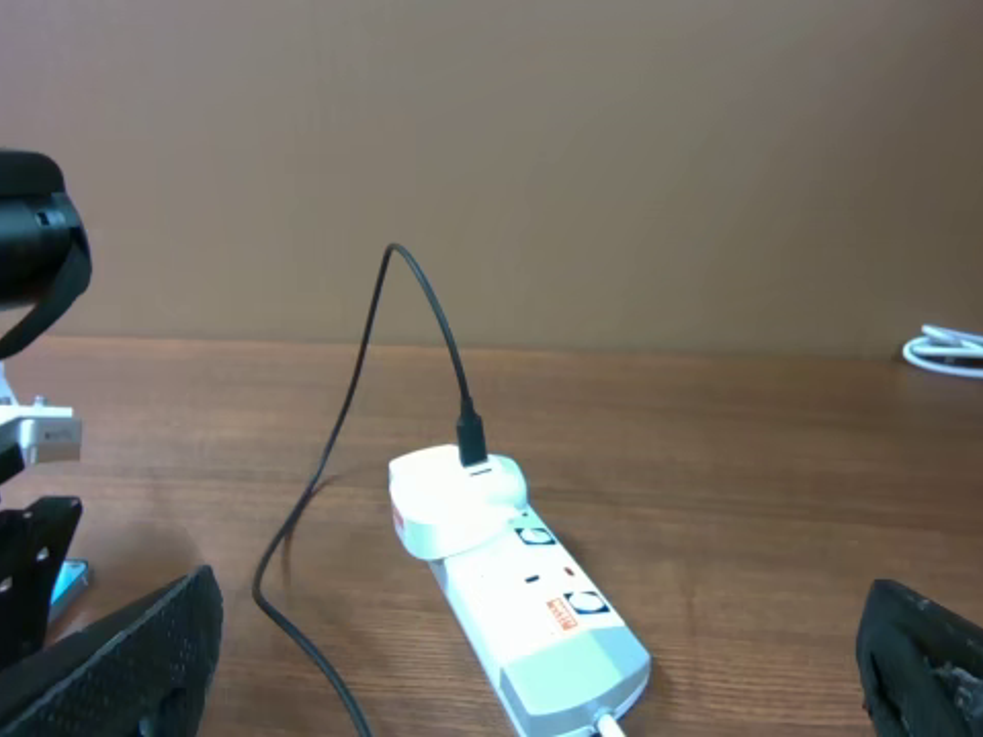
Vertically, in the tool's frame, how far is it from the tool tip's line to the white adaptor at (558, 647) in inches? 6 down
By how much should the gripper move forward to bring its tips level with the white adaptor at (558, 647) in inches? 6
